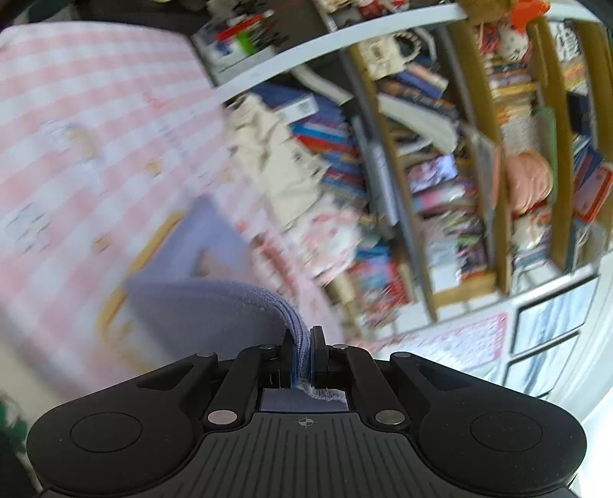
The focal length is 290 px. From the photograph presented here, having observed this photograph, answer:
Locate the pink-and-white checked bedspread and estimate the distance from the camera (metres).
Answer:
(96, 115), 0.226 metres

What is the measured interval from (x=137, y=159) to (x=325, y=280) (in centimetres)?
57.8

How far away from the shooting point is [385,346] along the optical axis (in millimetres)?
987

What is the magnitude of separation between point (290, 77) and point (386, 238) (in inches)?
22.80

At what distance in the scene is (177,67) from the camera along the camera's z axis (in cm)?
41.1

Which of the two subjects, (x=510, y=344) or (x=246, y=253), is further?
(x=510, y=344)

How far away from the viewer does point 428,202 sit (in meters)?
0.725

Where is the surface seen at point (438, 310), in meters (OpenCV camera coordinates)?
(0.467, 0.162, 0.940)

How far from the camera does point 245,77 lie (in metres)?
0.519

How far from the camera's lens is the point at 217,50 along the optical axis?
52.2cm

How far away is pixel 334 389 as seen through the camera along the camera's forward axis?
0.325ft

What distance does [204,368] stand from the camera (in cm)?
8.1

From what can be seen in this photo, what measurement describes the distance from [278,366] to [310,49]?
61.9 centimetres

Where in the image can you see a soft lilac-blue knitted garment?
(215, 307)

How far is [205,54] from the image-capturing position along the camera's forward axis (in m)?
0.531

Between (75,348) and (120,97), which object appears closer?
(75,348)

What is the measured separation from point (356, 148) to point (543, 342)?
1.773 meters

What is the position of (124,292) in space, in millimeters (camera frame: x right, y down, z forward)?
(-173, 26, 231)

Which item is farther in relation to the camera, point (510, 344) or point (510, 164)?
point (510, 344)
